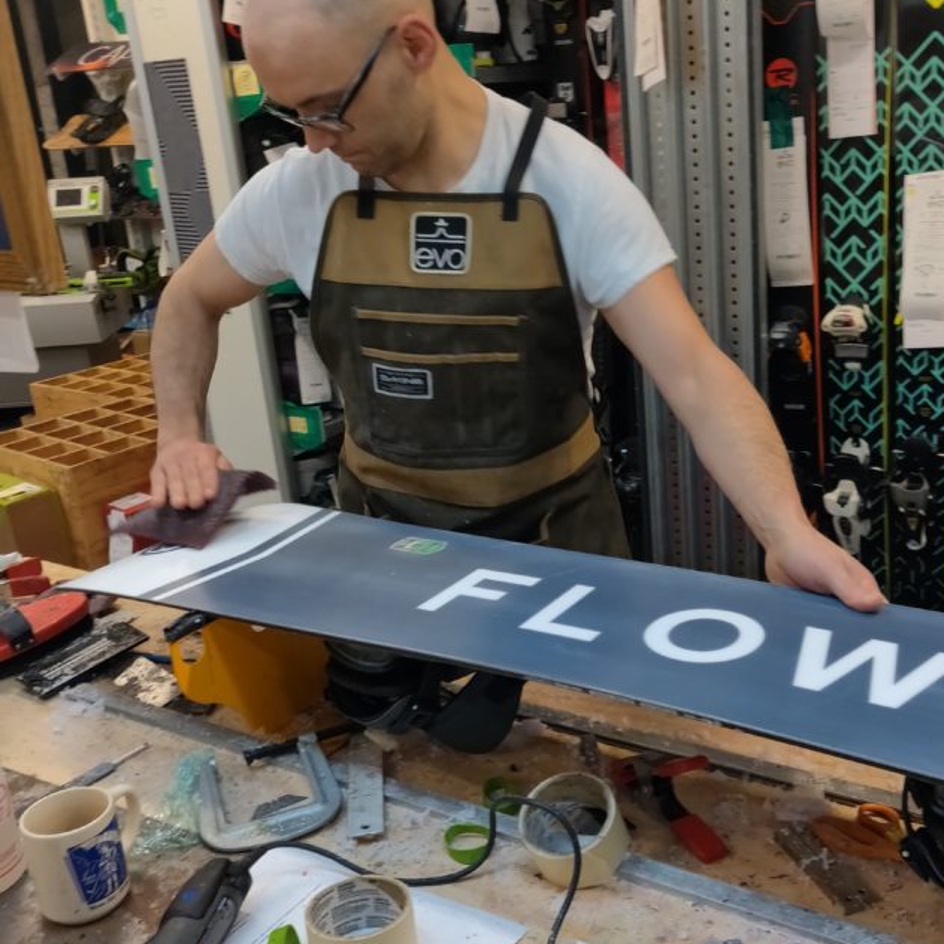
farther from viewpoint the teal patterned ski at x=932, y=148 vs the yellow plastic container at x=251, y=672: teal patterned ski
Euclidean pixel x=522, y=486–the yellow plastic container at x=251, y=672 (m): 0.41
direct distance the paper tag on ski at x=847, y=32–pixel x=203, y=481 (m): 1.17
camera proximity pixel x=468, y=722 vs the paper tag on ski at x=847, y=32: pixel x=468, y=722
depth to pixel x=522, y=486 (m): 1.68
